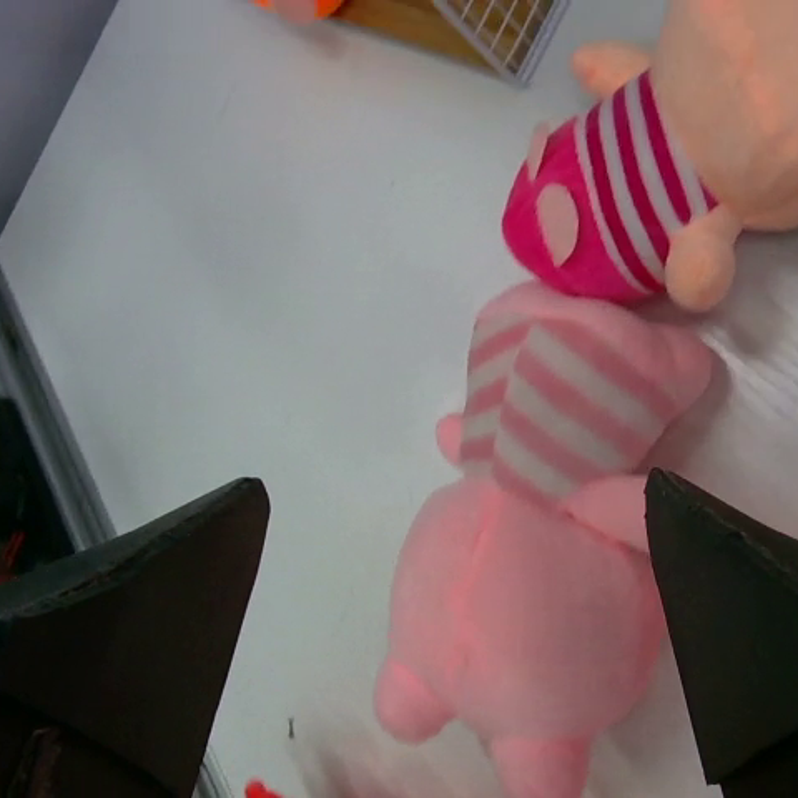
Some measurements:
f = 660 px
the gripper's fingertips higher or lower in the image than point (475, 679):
higher
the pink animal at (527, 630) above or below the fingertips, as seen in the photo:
below
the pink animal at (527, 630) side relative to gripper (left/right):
right
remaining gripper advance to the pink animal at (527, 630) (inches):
0.3
